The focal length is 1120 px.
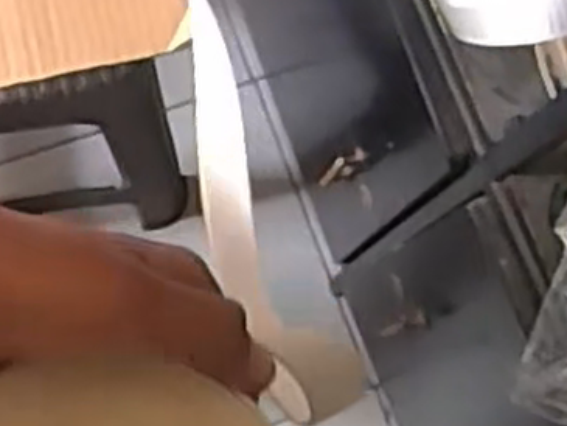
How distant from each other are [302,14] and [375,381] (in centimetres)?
43.8

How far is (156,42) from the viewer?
66.1cm

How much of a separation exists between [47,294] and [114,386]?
4.5 cm

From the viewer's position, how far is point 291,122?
4.439 feet

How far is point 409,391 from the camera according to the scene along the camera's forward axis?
4.177 feet

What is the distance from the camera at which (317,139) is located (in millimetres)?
1332

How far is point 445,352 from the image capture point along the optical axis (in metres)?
1.261

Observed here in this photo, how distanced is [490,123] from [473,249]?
1.733 ft

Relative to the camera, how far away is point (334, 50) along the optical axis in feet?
4.356

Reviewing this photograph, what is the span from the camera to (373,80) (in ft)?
4.286

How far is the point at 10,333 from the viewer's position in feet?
0.959

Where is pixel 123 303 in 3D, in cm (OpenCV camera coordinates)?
(-4.2, 2.4, 29.2)

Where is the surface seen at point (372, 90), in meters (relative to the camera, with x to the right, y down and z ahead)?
(0.102, -0.142, 1.302)

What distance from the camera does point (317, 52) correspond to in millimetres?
1338

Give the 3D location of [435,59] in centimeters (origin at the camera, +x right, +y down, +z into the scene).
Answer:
(10.1, -10.2, 75.1)
